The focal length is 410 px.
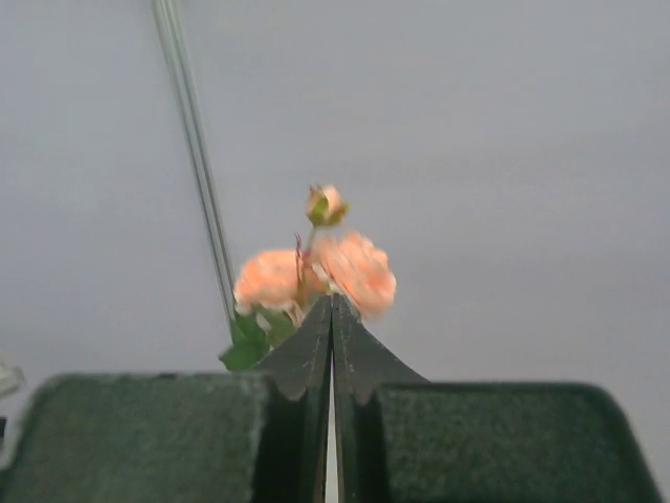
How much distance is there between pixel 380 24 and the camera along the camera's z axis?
596 mm

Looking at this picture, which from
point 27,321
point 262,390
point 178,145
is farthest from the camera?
point 178,145

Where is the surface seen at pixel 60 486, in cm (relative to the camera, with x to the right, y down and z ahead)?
(-2.0, 1.6, 2.9)

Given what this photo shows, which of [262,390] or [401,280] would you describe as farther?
[401,280]

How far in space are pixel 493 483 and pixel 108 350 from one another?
2.805 ft

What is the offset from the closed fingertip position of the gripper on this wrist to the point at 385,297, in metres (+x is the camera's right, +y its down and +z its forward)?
(0.040, 0.014, 0.173)

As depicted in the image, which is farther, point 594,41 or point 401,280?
point 401,280

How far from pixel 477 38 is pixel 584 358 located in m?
0.467

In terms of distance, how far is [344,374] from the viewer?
0.265 feet

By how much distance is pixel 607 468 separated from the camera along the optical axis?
0.096 feet

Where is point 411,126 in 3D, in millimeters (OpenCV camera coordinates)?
(115, -198, 617)

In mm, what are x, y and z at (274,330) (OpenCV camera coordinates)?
(-52, 62, 345)

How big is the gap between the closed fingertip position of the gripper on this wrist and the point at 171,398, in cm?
11.8

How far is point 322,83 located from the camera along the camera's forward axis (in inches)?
26.45

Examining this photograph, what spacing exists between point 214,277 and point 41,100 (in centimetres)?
45.5

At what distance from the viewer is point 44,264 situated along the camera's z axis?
0.662m

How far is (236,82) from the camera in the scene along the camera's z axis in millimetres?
765

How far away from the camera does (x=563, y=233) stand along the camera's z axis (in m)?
0.548

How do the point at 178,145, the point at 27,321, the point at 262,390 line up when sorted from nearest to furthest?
the point at 262,390 → the point at 27,321 → the point at 178,145

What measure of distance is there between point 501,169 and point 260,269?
0.396 m

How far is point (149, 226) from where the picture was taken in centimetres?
80.3

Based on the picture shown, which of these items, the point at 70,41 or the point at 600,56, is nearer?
the point at 600,56

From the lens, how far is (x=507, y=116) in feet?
1.784

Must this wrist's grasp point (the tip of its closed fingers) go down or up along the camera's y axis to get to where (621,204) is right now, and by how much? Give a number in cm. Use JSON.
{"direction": "up", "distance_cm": 8.3}

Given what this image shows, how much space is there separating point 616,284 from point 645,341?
8.4cm

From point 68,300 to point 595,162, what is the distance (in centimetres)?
82.6

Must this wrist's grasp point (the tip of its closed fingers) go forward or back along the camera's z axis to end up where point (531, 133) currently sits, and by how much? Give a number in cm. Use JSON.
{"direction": "forward", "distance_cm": 38.5}
